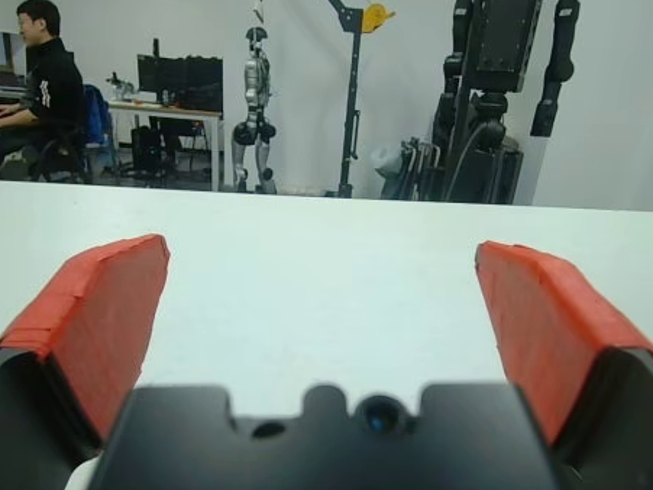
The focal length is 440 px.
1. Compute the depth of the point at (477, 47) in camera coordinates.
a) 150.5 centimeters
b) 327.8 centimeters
a
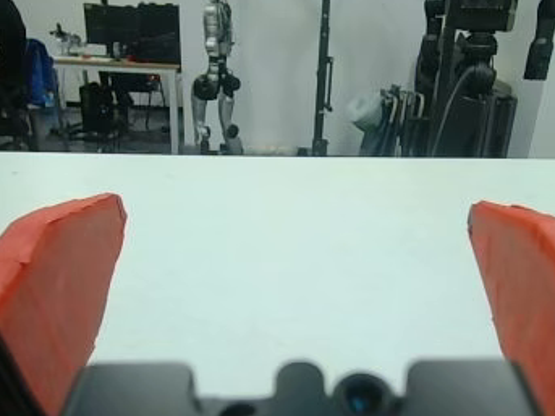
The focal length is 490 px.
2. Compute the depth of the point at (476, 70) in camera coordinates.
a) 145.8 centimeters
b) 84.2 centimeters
a
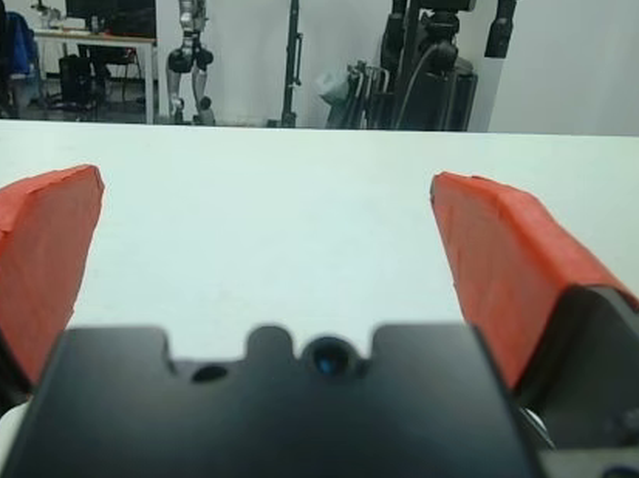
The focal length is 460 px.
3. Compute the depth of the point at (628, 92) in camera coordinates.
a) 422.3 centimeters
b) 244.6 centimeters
b
